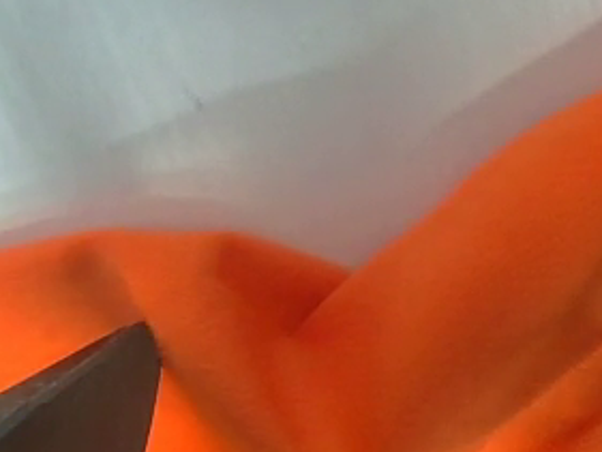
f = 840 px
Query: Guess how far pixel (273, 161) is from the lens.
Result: About 0.144 m.
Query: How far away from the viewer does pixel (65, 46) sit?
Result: About 0.139 m.
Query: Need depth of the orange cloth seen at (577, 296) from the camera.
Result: About 0.128 m.
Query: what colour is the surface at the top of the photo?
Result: it's a pale grey, slightly bluish in places.
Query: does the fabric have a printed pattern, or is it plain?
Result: it's plain, with just some soft folds and shadows.
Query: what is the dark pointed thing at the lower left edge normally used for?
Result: gripping and picking things up
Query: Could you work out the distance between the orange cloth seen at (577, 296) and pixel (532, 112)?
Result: About 0.030 m.
